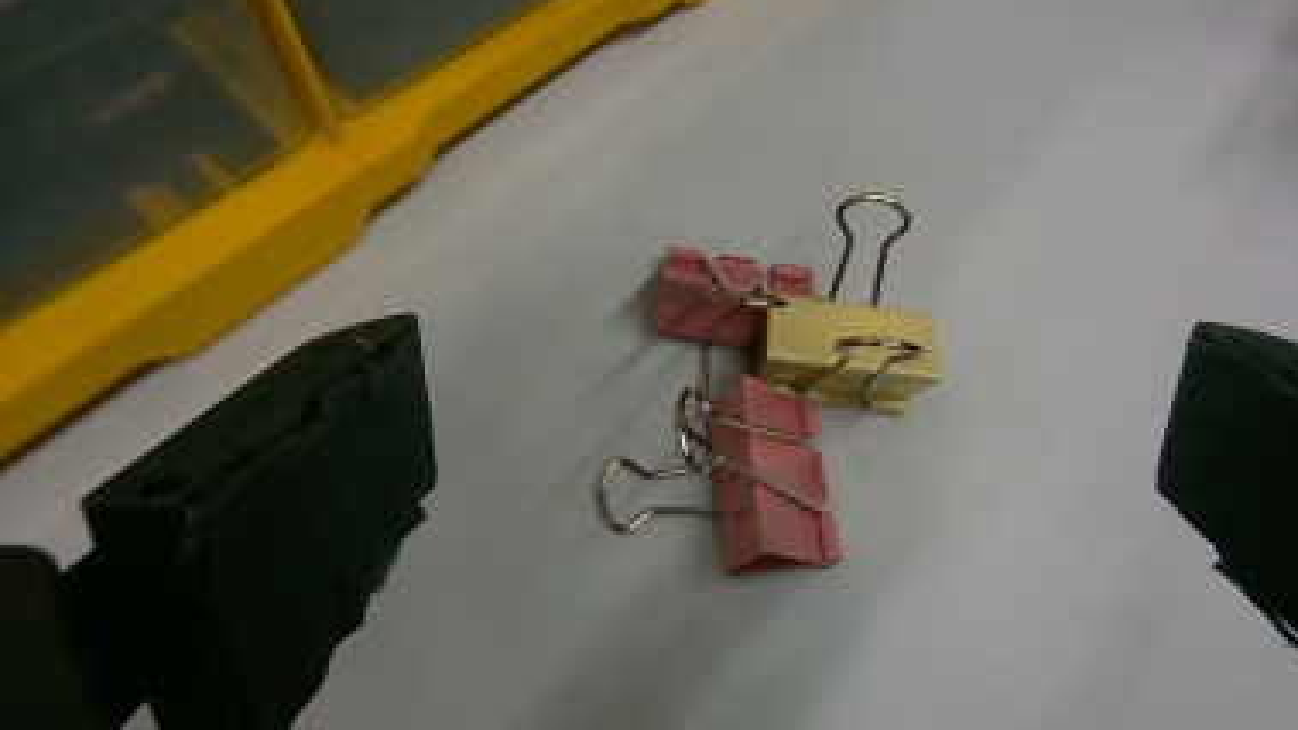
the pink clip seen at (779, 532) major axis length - 0.041 metres
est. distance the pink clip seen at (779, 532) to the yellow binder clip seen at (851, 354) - 0.044 metres
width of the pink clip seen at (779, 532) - 0.025 metres
